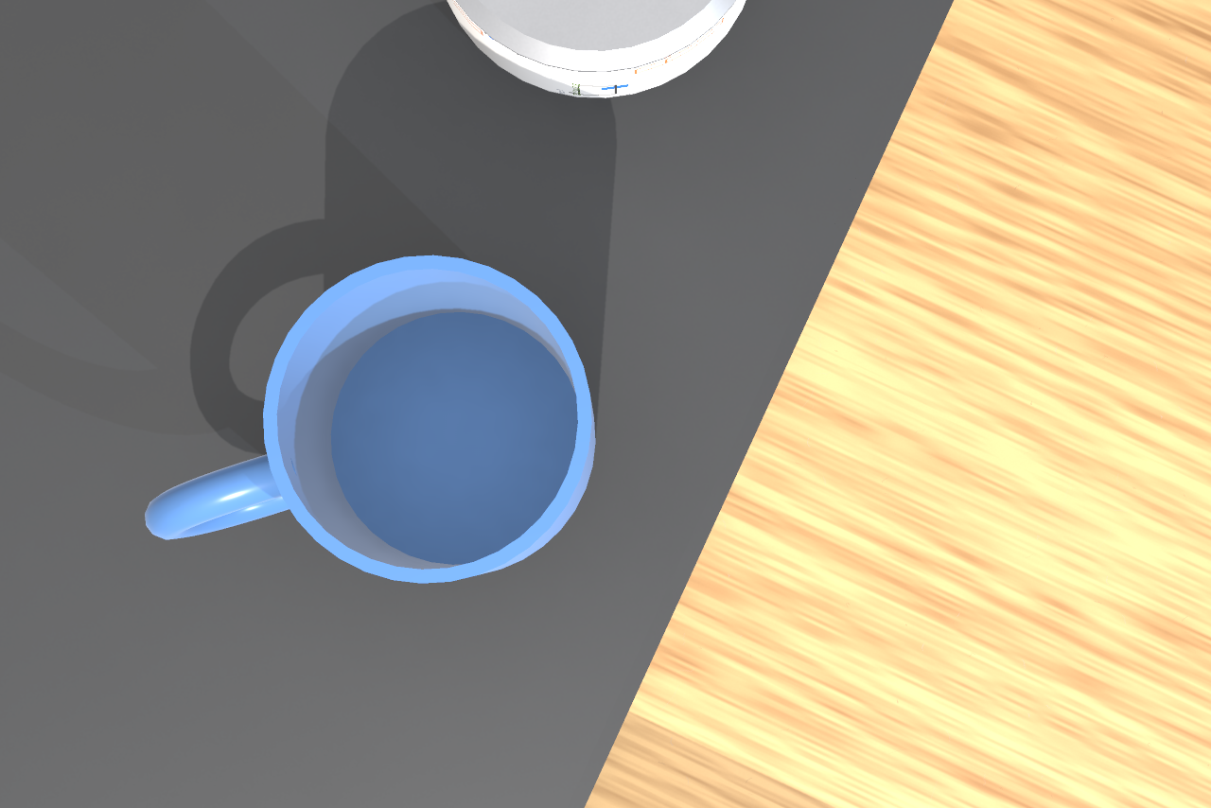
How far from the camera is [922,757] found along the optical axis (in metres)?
0.893

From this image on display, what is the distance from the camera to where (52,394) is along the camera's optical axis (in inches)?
18.48

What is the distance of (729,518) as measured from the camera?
902 millimetres

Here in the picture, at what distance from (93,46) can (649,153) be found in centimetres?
15.0

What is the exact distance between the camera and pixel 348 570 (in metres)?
0.466

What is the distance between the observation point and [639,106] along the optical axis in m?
0.474

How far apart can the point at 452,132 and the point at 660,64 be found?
0.061 metres

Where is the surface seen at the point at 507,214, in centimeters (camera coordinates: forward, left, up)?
(47.2, 2.6, 5.0)

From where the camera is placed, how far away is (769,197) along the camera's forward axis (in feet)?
1.550

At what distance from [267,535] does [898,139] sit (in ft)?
1.756

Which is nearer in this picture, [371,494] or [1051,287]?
[371,494]

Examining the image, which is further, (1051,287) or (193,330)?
(1051,287)

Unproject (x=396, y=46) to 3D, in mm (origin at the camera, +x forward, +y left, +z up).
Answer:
(476, 55, 94)

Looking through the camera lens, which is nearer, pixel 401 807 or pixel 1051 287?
pixel 401 807

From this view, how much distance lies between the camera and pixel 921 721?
89.4 cm

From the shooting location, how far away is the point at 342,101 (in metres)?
0.475

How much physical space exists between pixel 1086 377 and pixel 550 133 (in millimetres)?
506

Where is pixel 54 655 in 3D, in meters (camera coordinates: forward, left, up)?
(0.464, 0.142, -0.065)

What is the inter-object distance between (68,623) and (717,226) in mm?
197

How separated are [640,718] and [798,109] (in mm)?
482

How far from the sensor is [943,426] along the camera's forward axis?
0.905 metres
